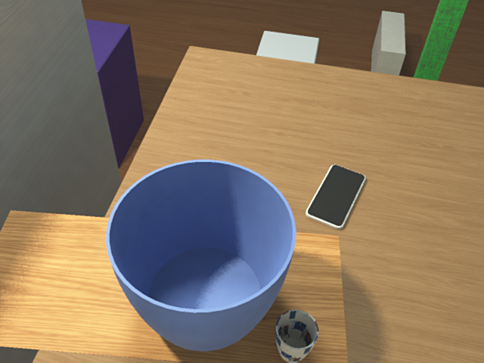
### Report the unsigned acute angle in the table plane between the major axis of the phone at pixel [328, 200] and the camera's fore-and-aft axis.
~25 deg

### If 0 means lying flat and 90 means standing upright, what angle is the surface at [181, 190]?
~83 deg

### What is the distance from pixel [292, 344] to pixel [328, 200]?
~303 millimetres

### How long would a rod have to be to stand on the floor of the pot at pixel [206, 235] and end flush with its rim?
~183 millimetres

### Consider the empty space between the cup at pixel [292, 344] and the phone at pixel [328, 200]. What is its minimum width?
~228 millimetres

